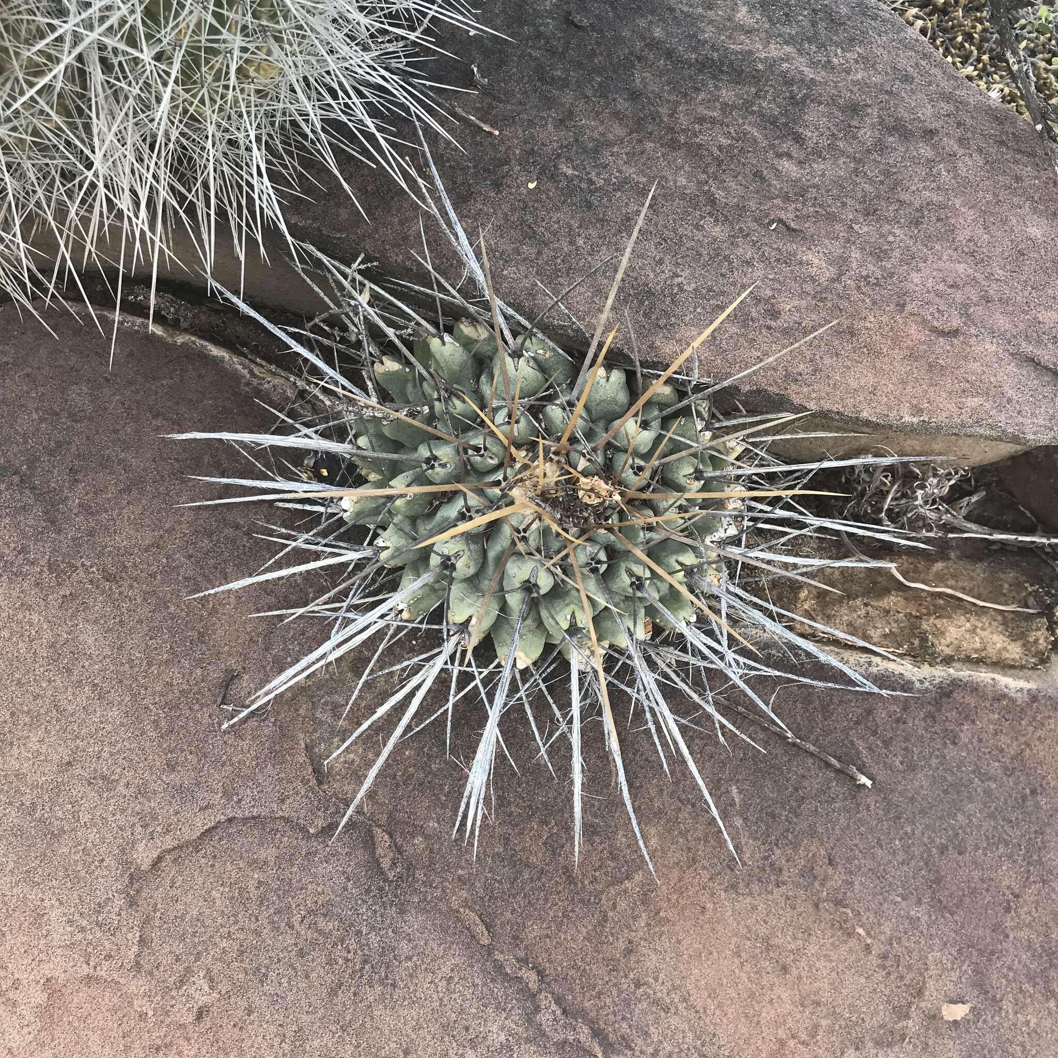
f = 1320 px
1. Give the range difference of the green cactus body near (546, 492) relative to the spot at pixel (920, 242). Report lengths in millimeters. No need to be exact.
That's about -78 mm.
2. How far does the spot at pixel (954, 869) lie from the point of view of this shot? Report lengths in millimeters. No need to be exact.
That's 483 mm.
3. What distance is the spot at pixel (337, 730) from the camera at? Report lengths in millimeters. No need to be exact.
The spot at pixel (337, 730) sits about 471 mm away.
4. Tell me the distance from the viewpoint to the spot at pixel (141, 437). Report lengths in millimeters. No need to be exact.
It's 475 mm away.
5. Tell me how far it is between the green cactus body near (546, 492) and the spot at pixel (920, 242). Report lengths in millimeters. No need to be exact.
roughly 178 mm
